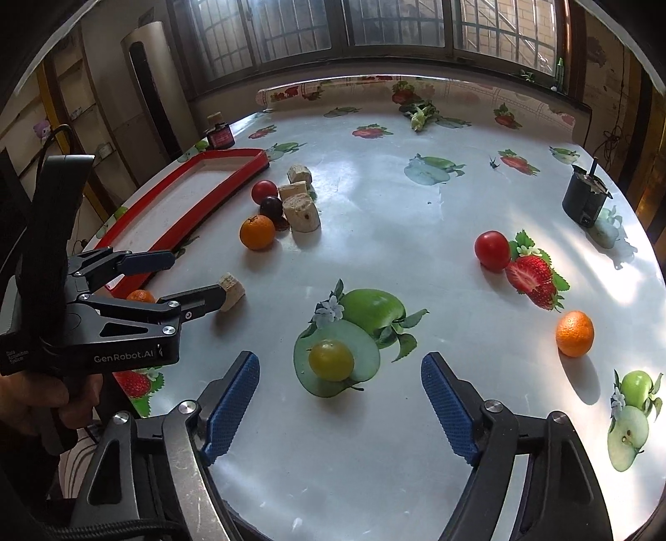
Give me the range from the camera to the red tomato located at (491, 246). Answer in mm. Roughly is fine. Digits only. 179
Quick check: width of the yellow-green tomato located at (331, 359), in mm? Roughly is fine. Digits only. 26
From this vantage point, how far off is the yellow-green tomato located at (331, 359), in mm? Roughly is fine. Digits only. 147
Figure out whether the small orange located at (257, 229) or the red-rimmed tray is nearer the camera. small orange
